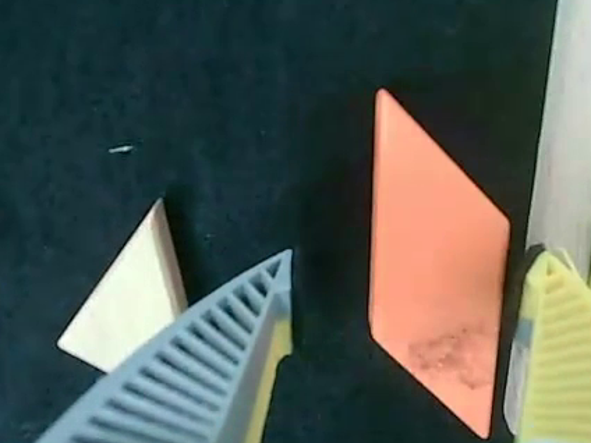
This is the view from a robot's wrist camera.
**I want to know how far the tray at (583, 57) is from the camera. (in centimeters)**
11.0 cm.

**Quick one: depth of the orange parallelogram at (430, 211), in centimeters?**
Approximately 11.9 cm.

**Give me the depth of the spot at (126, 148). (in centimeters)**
Roughly 12.0 cm from the viewpoint.

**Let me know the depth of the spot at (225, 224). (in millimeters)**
I'd say 125 mm.

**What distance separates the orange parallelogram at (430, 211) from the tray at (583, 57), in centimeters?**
3.9 cm or so.

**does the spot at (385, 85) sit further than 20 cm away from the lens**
no

